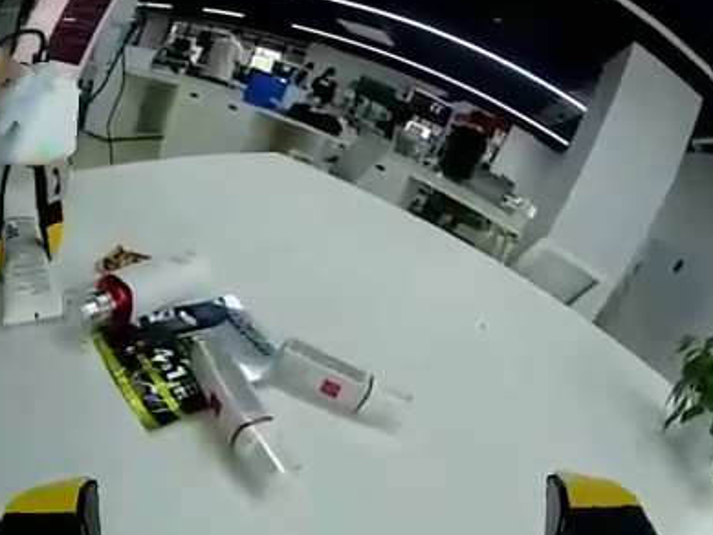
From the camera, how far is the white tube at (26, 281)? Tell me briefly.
The white tube at (26, 281) appears at a camera distance of 0.248 metres.
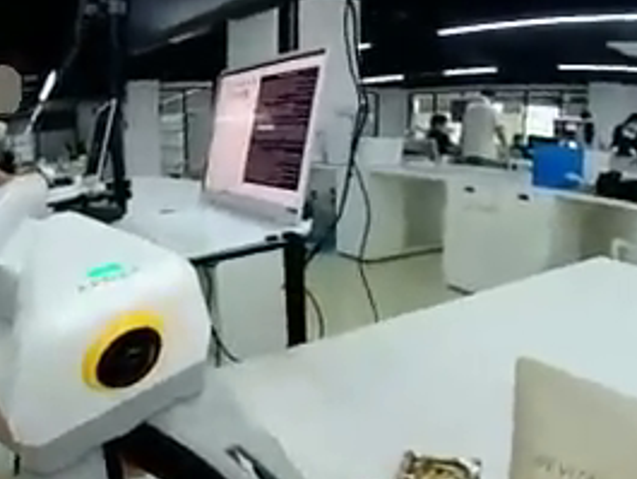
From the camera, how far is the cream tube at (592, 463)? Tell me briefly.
The cream tube at (592, 463) appears at a camera distance of 0.112 metres.
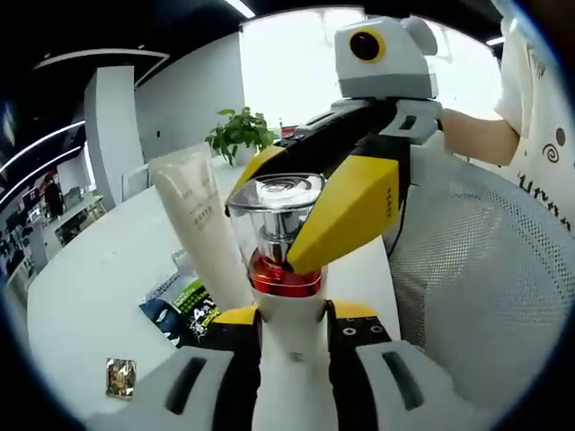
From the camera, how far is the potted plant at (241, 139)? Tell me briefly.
The potted plant at (241, 139) appears at a camera distance of 0.897 metres.
